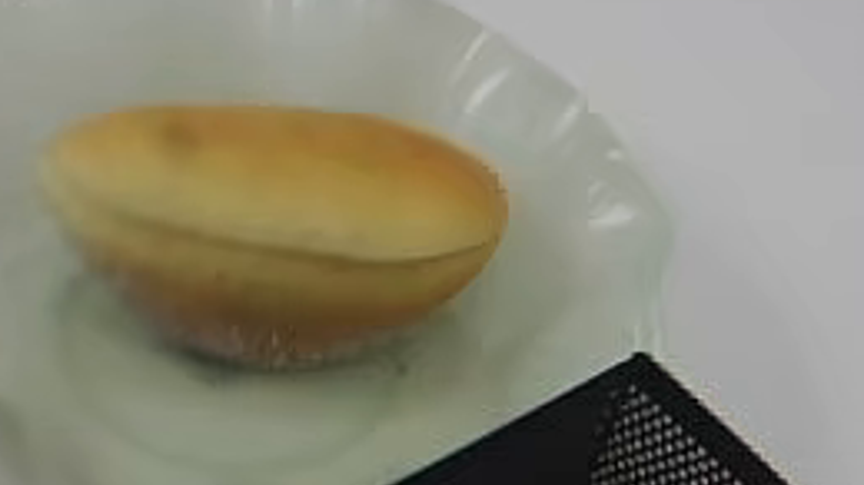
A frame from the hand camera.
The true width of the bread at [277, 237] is 0.067 m.
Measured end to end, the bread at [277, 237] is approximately 0.110 m.
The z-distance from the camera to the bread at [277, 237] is 0.403 m.
